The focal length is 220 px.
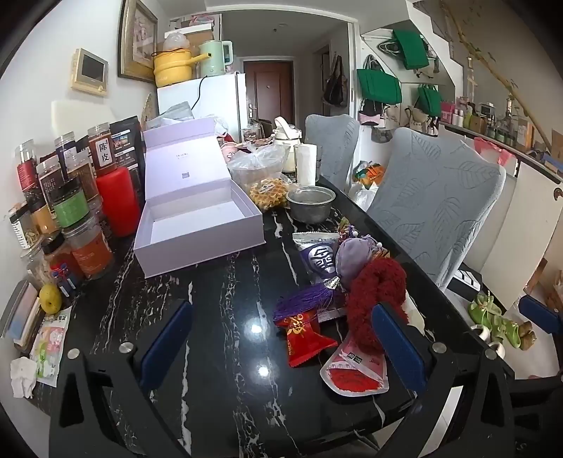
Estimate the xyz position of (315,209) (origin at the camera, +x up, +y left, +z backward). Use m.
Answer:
(0.053, -0.065, -0.391)

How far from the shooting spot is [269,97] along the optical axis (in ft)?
11.04

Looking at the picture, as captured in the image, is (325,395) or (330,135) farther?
(330,135)

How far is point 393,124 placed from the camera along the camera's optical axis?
1.80m

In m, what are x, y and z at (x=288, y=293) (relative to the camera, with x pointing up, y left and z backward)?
(-0.074, -0.011, -0.285)

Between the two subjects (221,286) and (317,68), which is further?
(317,68)

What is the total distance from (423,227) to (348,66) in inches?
75.98

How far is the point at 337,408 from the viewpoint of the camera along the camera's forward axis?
0.502 ft

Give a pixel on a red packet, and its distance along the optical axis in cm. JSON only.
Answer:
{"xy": [303, 335], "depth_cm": 19.9}

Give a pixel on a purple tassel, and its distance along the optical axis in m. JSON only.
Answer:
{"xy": [306, 299], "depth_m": 0.232}

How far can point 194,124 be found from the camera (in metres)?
0.56

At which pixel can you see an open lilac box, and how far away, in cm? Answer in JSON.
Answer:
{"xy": [197, 218], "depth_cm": 46.1}

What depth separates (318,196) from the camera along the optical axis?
45.6cm

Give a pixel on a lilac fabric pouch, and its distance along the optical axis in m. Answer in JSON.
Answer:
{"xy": [354, 255], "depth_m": 0.233}

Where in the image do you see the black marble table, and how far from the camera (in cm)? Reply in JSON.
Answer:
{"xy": [218, 292], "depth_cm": 28.7}

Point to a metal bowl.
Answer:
[310,204]

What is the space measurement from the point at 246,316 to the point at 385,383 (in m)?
0.18

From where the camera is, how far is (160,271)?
31.5 cm

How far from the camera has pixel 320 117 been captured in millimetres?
943

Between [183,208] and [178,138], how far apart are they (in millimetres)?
252

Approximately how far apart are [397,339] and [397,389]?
0.508ft

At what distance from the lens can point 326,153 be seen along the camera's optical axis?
849 millimetres

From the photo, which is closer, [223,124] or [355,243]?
[355,243]
